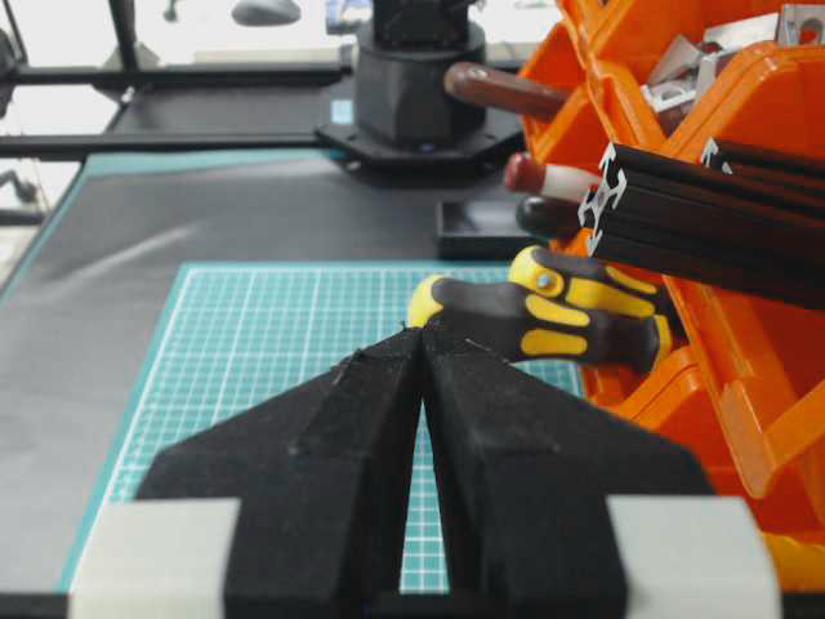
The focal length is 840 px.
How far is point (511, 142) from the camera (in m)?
0.696
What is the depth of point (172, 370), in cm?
51.3
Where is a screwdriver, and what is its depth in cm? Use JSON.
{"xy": [508, 319], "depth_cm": 30.5}
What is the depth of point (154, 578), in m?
0.066
